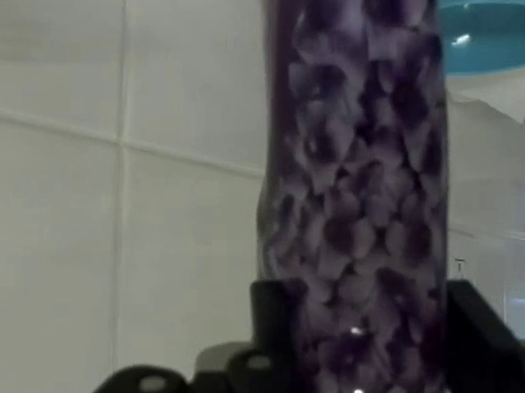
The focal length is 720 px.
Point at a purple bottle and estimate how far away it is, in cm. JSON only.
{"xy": [351, 208], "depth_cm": 15.2}
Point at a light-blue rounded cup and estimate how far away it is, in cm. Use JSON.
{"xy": [513, 2], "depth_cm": 30.4}
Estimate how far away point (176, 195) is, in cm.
34.3
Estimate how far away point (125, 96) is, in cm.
32.1
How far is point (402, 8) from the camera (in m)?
0.149
